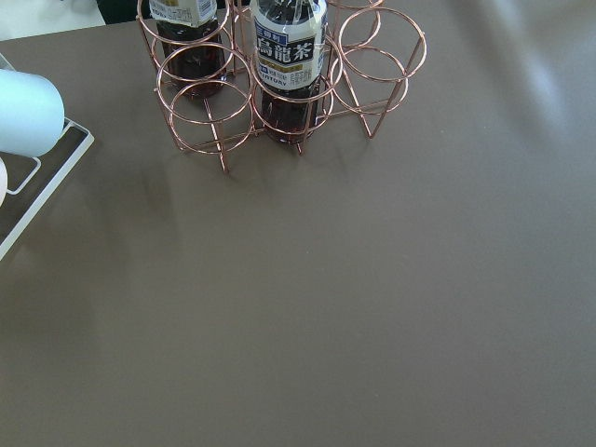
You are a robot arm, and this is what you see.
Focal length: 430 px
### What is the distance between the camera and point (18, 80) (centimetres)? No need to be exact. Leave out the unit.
36

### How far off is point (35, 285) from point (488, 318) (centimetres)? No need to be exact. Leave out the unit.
47

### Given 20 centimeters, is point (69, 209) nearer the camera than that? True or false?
False.

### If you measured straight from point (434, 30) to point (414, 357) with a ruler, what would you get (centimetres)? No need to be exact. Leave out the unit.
42

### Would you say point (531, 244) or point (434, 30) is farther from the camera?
point (434, 30)

